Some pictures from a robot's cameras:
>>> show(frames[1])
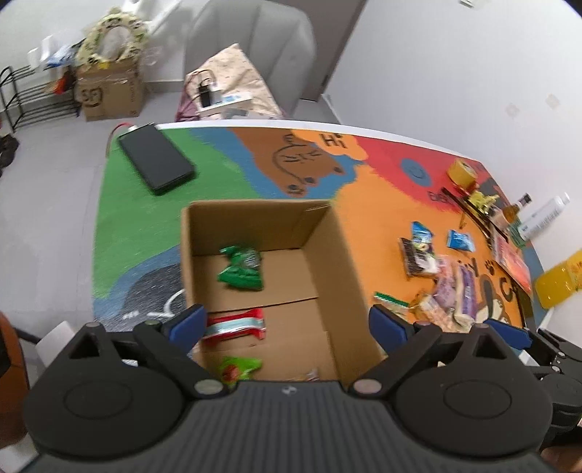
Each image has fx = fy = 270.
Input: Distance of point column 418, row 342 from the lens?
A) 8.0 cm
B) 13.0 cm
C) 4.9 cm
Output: A
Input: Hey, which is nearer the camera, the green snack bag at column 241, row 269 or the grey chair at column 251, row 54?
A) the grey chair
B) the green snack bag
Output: B
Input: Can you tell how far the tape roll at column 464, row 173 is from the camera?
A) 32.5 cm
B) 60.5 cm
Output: B
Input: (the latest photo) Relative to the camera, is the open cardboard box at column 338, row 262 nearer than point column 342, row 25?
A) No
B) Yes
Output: B
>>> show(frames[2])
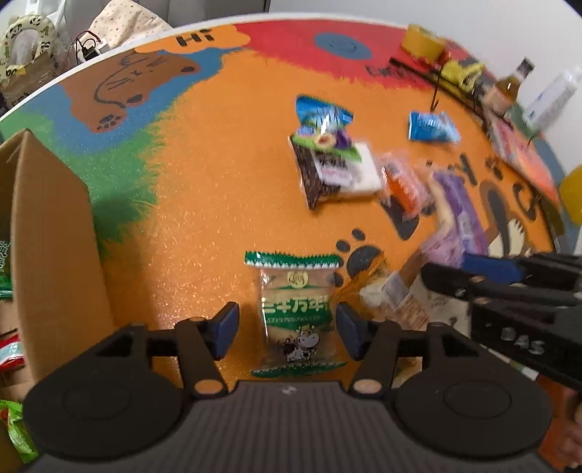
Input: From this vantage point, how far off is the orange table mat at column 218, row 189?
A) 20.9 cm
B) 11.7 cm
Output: A
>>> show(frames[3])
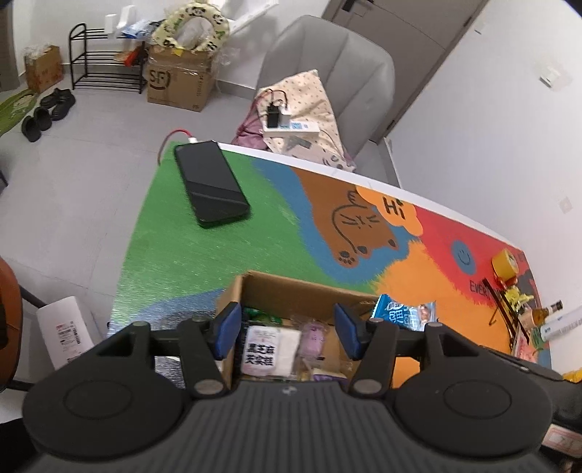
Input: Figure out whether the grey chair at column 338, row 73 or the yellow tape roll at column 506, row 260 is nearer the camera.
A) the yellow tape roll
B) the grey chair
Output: A
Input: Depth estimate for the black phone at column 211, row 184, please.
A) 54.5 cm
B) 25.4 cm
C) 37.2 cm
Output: C
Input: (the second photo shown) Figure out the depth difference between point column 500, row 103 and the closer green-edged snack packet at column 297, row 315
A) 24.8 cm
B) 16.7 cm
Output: B
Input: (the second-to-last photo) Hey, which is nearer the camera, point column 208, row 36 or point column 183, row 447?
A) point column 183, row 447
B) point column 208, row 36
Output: A
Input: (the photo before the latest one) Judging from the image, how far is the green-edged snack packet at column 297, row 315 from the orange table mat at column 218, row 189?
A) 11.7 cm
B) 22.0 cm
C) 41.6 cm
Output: A
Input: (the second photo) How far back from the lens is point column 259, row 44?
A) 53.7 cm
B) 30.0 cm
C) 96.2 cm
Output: B
